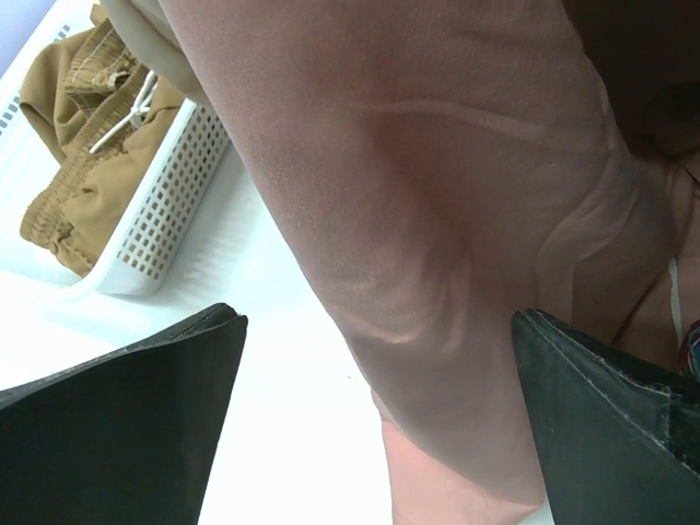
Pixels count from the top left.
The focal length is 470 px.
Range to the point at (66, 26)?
About 22.5 inches
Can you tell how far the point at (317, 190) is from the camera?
About 4.8 inches
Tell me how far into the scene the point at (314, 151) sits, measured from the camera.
About 4.6 inches
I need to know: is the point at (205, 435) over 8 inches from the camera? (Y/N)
N
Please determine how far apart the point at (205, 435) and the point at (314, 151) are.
About 3.0 inches
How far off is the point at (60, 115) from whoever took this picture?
About 20.4 inches
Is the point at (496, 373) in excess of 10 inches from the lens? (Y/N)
N
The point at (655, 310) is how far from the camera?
About 11.4 inches
